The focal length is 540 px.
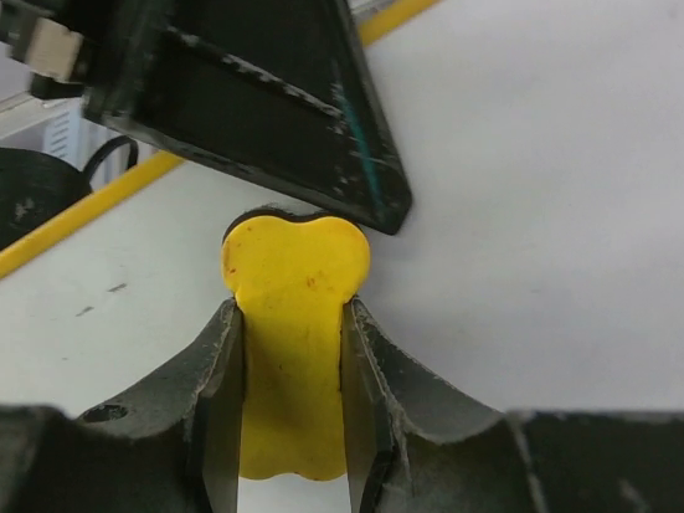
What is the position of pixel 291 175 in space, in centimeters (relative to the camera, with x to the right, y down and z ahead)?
(-1.3, -2.0, 13.4)

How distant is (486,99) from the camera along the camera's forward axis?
16.0cm

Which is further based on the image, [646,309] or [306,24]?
[646,309]

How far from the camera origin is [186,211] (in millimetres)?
141

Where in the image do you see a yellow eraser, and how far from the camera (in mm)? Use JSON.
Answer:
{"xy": [296, 261], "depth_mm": 134}

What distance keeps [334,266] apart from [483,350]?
74 millimetres

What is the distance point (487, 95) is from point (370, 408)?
0.370 ft

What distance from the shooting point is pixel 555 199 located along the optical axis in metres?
0.17

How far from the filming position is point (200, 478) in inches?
2.57

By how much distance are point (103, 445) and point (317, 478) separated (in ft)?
0.35

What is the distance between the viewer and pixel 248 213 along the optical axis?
5.53 inches

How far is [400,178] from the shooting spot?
0.15 m

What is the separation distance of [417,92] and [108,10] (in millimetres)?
84

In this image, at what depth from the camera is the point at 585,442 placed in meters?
0.04

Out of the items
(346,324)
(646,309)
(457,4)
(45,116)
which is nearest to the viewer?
(346,324)

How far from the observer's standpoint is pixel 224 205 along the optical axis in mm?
144

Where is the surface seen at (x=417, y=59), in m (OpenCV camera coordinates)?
(0.021, -0.055, 0.151)

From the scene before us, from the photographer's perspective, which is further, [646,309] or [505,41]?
[646,309]
